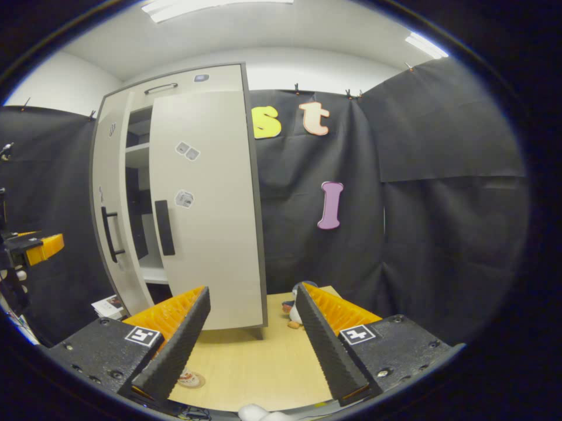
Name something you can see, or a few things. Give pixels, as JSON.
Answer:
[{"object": "desk", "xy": [247, 369]}]

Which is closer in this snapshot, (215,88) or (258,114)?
(215,88)

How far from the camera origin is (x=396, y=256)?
964 mm

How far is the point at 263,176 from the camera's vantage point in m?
0.964

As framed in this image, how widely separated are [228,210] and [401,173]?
0.931 meters

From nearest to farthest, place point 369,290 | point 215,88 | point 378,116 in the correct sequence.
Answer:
point 215,88
point 378,116
point 369,290

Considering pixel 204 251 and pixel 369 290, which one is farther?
pixel 369 290

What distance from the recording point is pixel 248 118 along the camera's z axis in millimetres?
421

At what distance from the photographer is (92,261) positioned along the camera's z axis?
53.3 centimetres

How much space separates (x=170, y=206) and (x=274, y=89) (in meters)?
1.048

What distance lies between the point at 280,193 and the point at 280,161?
19.4cm

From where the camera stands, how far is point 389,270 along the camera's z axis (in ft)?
3.321

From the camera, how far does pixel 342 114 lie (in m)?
0.966

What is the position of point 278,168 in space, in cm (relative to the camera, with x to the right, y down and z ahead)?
(-0.6, -25.3, 97.6)

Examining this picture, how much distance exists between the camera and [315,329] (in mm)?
91

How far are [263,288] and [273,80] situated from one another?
128.8 centimetres

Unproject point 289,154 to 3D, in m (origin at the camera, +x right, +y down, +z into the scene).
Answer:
(0.055, -0.348, 0.977)

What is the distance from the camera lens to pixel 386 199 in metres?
0.995
